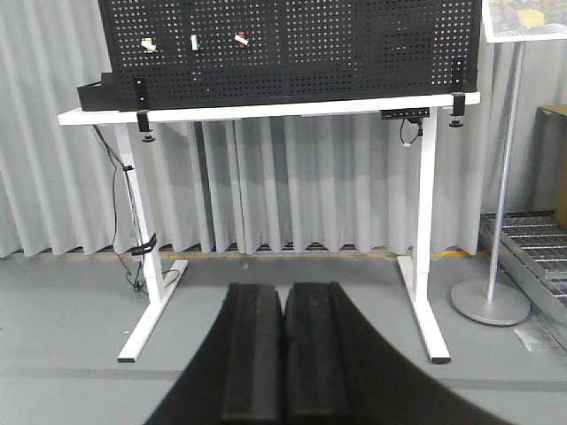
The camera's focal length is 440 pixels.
How far does the camera sit from the red switch at [241, 40]?
Options: 0.58 metres | 0.29 metres | 2.29 metres | 1.15 metres

1.15 metres

How far is the spot at pixel [547, 211] beyond the spot at pixel [486, 282] as seen from the camera?
Options: 0.59 metres | 0.30 metres

0.30 metres

From the viewpoint of this shot, is the spot at pixel [391, 104] under 0.83 metres away?
Options: No | Yes

No

Checking: how far is the spot at pixel [65, 153] from my camera right now?
Options: 1.37 metres | 2.03 metres

2.03 metres

How much distance lies between the red switch at [241, 40] and the spot at pixel [547, 211], point to point?
Options: 0.87 metres | 1.73 metres | 0.43 metres

1.73 metres

